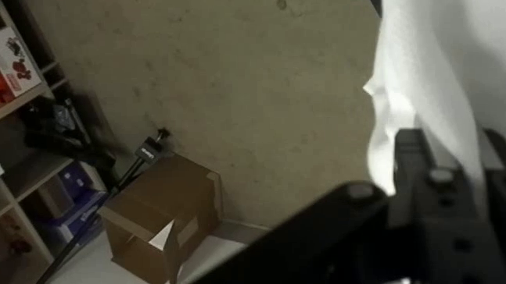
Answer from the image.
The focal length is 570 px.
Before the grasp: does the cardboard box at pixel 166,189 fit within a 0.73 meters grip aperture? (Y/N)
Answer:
Y
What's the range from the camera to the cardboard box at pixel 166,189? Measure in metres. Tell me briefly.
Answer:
Estimated at 2.14 meters.
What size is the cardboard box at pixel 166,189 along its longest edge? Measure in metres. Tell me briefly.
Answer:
Probably 0.49 meters.
